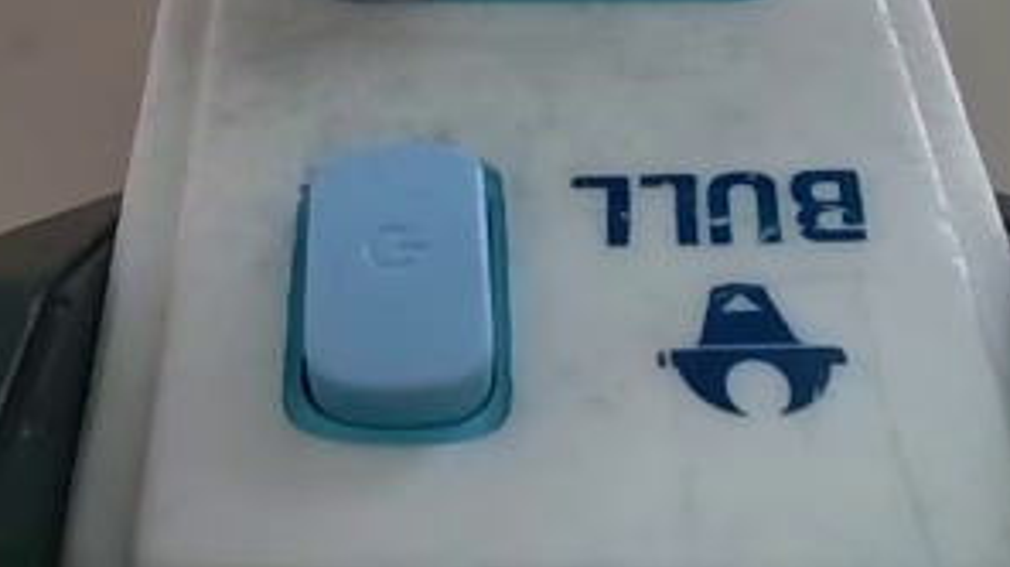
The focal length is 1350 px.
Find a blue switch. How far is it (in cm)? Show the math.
Pixel: (400, 295)
Edges: (291, 292), (503, 292)
Size in pixels = 503 - 291 = 212 px
Physical size ≈ 1.2 cm
Distance = focal length · physical size / size in pixels = 1350 · 1.2 / 212 = 7.6 cm
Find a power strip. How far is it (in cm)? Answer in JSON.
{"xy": [748, 442], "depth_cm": 7.5}
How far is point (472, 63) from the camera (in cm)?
9.3
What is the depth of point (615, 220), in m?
0.085
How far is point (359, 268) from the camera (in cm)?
7.9
